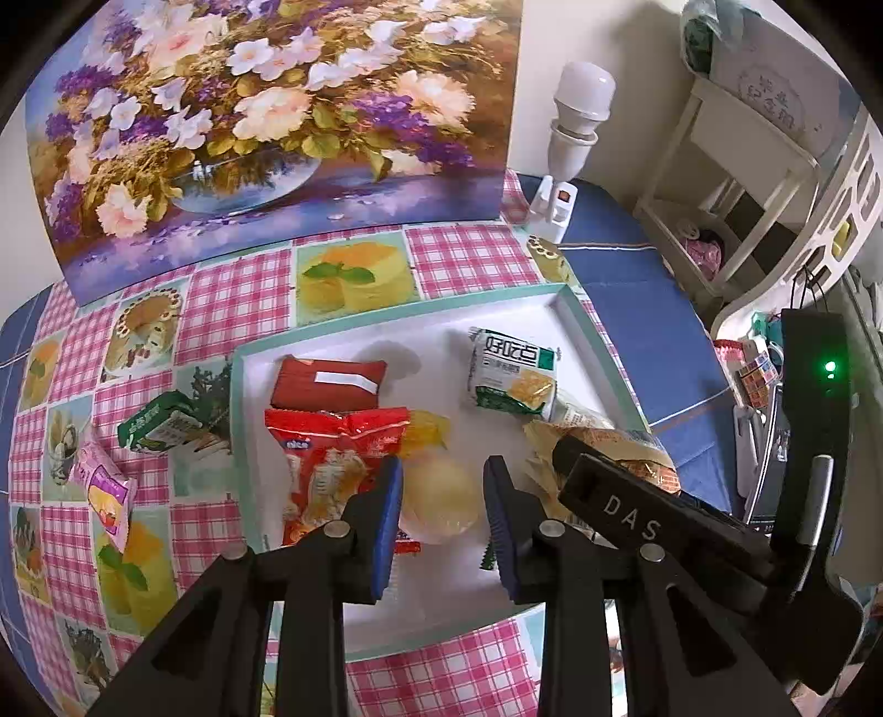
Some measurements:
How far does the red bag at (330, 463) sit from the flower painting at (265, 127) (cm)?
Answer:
31 centimetres
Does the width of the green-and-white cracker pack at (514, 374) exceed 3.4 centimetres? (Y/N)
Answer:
Y
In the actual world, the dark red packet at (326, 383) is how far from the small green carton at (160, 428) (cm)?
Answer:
14 centimetres
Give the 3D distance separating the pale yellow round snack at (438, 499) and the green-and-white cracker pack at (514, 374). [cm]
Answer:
15 centimetres
